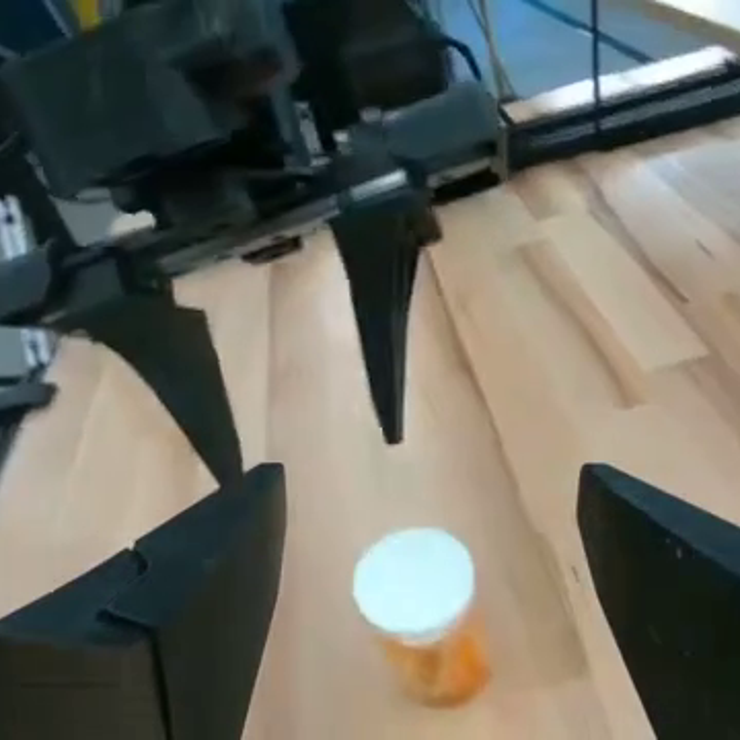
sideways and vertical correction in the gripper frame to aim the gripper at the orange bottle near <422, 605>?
right: 0.4 centimetres / down: 10.2 centimetres
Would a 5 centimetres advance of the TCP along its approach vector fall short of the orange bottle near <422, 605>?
yes
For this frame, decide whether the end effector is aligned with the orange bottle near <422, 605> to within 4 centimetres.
no
